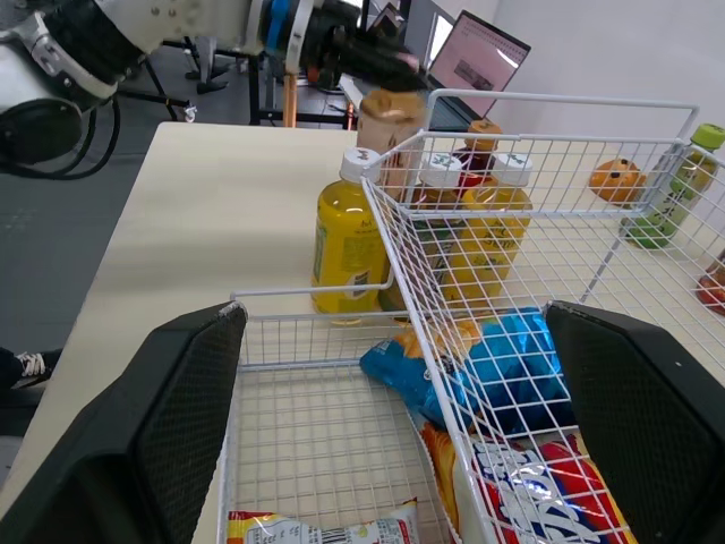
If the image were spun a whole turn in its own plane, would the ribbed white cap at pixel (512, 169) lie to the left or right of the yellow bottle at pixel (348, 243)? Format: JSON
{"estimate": "right"}

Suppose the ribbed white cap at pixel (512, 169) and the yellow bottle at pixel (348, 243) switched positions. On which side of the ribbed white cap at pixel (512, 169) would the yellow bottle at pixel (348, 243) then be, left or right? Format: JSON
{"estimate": "right"}

